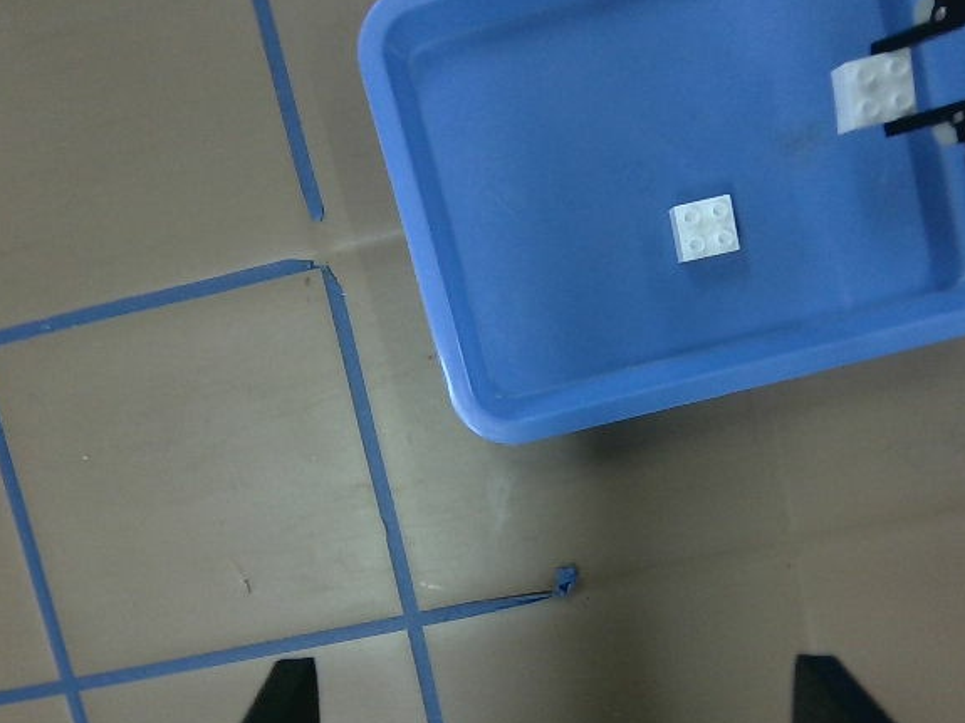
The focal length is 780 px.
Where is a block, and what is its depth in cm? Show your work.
Pixel: (705, 230)
Endpoints: (675, 234), (734, 222)
Apparent size = √((734 - 675)² + (234 - 222)²) = 60 px
Physical size ≈ 3.5 cm
Distance = focal length · physical size / apparent size = 780 · 3.5 / 60 = 45.5 cm
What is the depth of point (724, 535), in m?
0.491
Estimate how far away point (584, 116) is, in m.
0.460
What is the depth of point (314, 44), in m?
0.459
